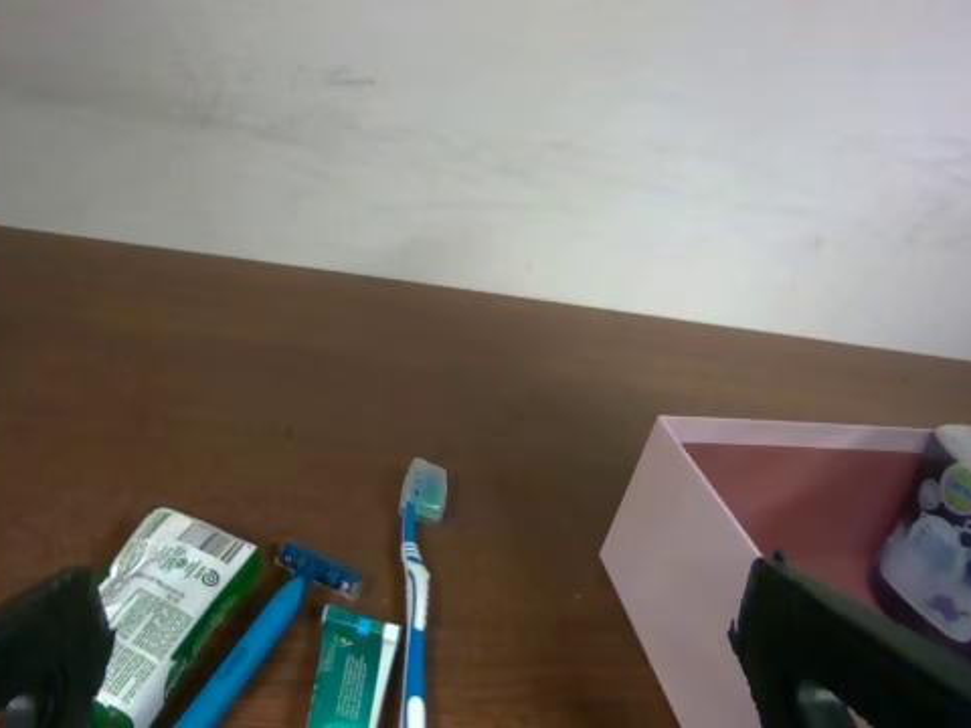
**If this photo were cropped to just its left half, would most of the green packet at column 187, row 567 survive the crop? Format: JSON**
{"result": "yes"}

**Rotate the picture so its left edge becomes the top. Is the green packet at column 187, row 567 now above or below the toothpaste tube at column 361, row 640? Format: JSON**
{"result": "above"}

